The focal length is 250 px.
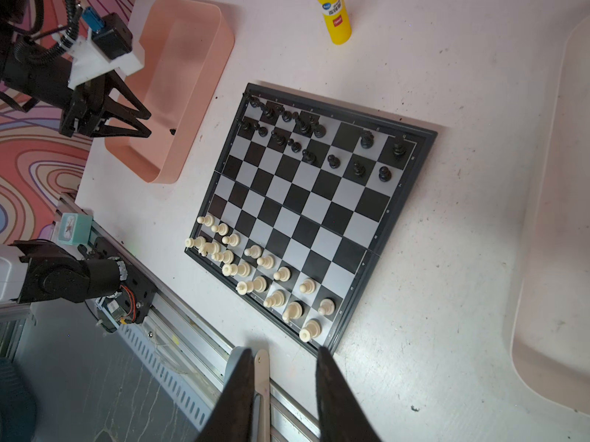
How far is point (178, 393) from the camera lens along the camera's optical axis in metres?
0.373

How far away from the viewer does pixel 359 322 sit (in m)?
0.279

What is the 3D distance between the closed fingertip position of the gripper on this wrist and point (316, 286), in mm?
190

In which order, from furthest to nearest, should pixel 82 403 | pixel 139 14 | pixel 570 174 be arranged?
1. pixel 139 14
2. pixel 82 403
3. pixel 570 174

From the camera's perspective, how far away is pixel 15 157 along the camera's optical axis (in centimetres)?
49.5

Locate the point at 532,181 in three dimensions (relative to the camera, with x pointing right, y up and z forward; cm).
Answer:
(20.6, 3.2, 22.7)

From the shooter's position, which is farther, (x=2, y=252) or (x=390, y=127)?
(x=2, y=252)

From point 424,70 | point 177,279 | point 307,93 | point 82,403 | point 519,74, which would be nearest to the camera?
point 519,74

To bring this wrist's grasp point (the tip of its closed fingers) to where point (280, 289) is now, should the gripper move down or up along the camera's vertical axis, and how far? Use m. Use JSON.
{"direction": "down", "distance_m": 0.028}

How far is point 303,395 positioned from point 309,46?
0.416 m

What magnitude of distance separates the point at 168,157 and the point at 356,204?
29.4 cm

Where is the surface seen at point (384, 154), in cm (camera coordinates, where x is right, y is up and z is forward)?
(9.2, 6.5, 26.4)

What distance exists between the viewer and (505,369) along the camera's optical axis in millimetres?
228

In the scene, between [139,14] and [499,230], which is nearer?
[499,230]

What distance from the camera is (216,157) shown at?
1.265 feet

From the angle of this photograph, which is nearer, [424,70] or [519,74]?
[519,74]

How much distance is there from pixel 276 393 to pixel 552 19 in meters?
0.459

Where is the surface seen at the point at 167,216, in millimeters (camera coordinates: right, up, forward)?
(-222, 7, 421)

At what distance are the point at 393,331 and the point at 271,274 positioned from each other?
14.6 centimetres

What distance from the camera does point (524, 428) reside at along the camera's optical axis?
0.220 m

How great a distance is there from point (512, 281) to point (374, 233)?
11.9 centimetres

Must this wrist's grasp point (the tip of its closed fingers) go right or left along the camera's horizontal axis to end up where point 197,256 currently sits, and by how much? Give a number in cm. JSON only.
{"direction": "left", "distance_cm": 13.8}

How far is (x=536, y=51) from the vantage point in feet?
0.782

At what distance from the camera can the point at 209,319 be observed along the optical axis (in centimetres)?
36.6

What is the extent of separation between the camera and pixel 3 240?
20.63 inches

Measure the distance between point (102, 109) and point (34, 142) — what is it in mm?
377

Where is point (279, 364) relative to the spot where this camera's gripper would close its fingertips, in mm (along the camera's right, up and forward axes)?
(-15, -120, 219)
